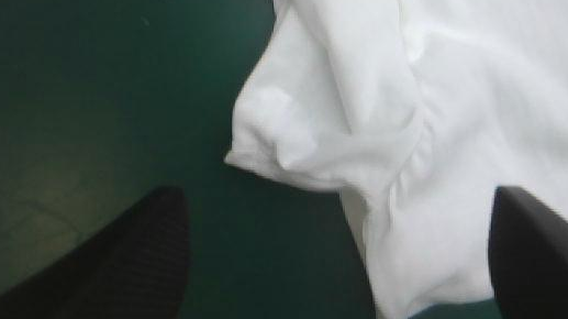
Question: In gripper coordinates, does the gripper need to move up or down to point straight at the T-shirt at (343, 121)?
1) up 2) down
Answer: 2)

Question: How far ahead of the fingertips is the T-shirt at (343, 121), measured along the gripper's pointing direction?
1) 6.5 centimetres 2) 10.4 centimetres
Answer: 2)

